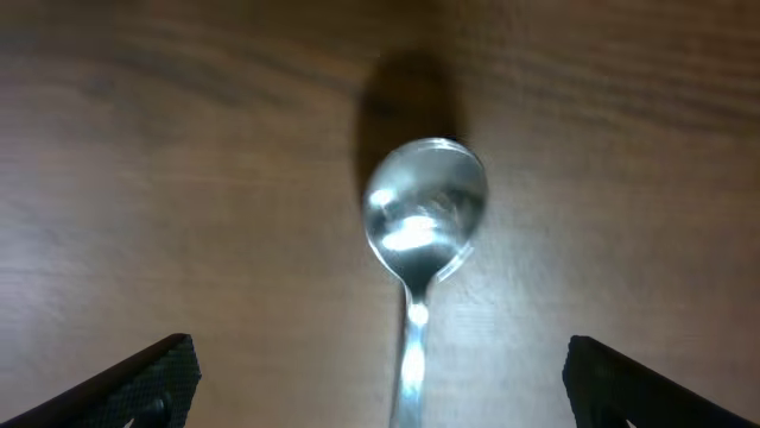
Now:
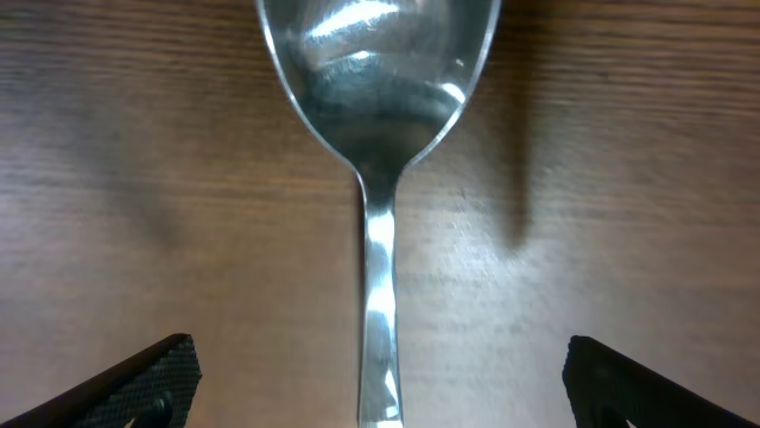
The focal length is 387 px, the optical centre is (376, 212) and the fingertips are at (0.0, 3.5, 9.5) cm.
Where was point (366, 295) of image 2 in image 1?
[402, 357]
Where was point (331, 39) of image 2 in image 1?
[399, 214]
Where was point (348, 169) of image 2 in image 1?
[398, 279]
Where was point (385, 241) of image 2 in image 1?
[418, 324]
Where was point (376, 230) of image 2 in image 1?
[413, 315]
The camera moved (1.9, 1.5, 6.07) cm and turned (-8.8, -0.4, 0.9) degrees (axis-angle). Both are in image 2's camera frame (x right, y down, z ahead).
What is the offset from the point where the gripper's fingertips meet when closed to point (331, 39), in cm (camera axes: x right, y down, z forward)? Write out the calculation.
Same point in image 1: (399, 214)
Lens distortion: small
With the camera's turn undone = (399, 214) rotated by (8.8, 0.4, -0.9) degrees = (402, 154)
Parallax in y = 154 − 39 = 115 px
Pixels from centre = 154 − 212 = -58 px
Depth = (focal length × move down − pixels from centre × move ahead) / parallax = (387 × 1.5 − (-58) × 6.07) / 115 = (580.5 − (-352.06)) / 115 = 932.56 / 115 = 8.1 cm
Right of the camera = (x − centre x) × depth / focal length = (331 − 376) × 8.1 / 387 = -0.9 cm
Down from the camera = (y − centre y) × depth / focal length = (39 − 212) × 8.1 / 387 = -3.6 cm
Offset = (right, down, depth) − fingertips = (-0.9, -3.6, 8.1) − (0.0, 3.5, 9.5) = (-0.9, -7.1, -1.4) cm
Between the fingers? no
